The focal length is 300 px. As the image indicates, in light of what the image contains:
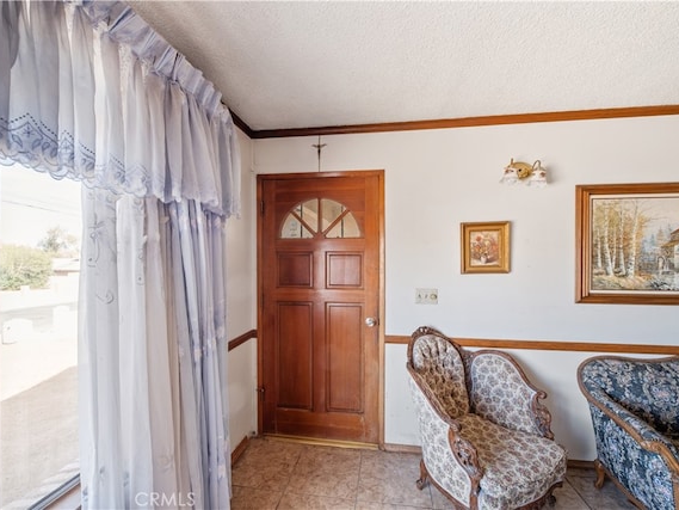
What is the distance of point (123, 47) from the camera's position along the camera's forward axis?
108cm

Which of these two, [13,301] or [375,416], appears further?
[375,416]

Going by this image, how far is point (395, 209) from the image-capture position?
7.86ft

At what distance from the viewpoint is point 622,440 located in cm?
173

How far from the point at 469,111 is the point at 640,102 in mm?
1065

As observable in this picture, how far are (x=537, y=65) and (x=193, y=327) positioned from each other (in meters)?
2.22

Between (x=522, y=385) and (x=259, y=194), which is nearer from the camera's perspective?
(x=522, y=385)

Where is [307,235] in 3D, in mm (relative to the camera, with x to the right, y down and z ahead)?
(-270, -156, 2475)

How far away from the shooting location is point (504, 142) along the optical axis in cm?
231

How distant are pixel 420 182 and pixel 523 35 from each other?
3.49 ft

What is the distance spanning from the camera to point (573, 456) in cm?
225

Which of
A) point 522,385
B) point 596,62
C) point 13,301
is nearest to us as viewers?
point 13,301

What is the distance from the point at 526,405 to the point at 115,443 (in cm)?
218

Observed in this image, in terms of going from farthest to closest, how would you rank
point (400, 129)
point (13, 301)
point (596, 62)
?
point (400, 129)
point (596, 62)
point (13, 301)

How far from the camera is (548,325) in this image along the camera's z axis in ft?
7.43

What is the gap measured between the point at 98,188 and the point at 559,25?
6.53 ft

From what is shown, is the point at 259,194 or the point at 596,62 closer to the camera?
the point at 596,62

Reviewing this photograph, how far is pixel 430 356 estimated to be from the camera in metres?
2.12

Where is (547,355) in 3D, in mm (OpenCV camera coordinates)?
(1486, 721, 2257)

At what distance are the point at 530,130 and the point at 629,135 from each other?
2.07ft

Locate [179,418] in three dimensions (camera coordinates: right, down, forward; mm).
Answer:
(-716, 729, 1327)

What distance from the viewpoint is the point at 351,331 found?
2.43 meters

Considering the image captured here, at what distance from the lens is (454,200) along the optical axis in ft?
7.69
